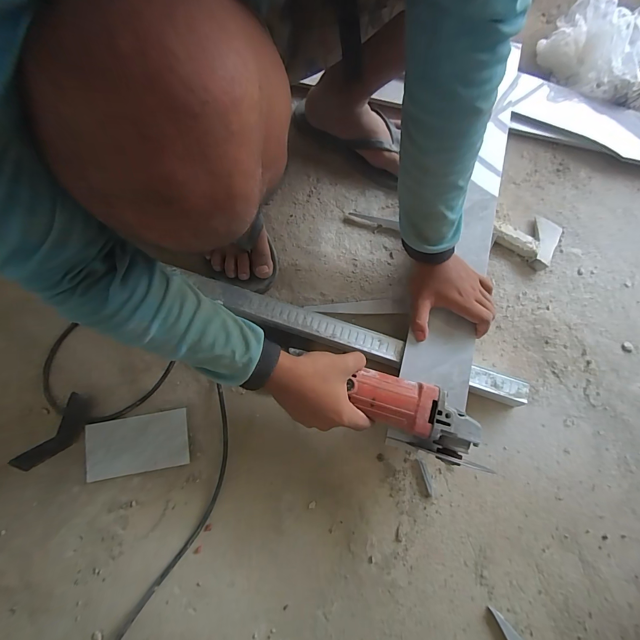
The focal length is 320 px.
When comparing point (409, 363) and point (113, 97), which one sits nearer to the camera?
point (113, 97)

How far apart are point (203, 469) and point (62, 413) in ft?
0.727

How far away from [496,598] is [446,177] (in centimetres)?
55.1

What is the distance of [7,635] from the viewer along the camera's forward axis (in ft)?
1.324

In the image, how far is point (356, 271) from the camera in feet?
1.789

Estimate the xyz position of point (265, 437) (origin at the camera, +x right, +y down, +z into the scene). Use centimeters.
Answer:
(-8.1, 17.5, 47.9)

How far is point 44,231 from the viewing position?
0.729 feet

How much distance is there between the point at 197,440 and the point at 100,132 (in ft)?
1.386

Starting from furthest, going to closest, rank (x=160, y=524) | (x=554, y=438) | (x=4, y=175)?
(x=554, y=438), (x=160, y=524), (x=4, y=175)

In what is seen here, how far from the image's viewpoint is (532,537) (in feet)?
1.487

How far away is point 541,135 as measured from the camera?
0.619m

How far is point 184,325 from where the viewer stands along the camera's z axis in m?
0.311

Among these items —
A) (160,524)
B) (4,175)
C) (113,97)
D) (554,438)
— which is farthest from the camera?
(554,438)

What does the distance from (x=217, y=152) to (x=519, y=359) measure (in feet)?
1.755

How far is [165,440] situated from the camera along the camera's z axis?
46.2cm

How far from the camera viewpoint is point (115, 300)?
28.3 cm

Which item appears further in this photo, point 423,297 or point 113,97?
point 423,297

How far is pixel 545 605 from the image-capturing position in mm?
434

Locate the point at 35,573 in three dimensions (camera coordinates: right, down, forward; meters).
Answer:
(-0.370, 0.329, 0.417)

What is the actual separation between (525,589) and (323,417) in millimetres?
386

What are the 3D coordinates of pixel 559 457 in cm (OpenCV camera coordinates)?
(36.0, 20.6, 48.1)

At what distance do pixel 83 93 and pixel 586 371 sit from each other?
668mm

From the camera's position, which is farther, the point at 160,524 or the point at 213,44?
the point at 160,524
